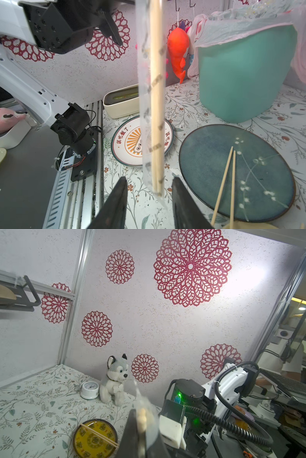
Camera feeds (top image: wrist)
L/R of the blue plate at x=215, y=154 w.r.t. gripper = right
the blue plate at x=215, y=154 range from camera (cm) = 32.3
